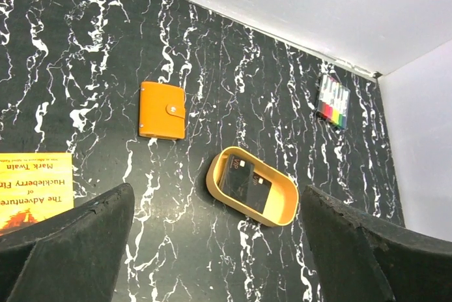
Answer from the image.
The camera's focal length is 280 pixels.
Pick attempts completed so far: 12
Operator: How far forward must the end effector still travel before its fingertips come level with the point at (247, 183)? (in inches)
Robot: 8.7 inches
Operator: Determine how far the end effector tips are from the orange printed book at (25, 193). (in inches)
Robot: 13.7 inches
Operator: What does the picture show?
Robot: A gripper's two dark fingers reach over a black marble-patterned surface holding a yellow book, an orange snap-closed case, a tan tray with a black object in it, and a small item with colored stripes.
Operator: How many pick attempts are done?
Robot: 12 pick attempts
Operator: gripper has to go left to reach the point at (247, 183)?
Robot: nope
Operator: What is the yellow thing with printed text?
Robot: It is a copy of The Adventures of Huckleberry Finn by Mark Twain.
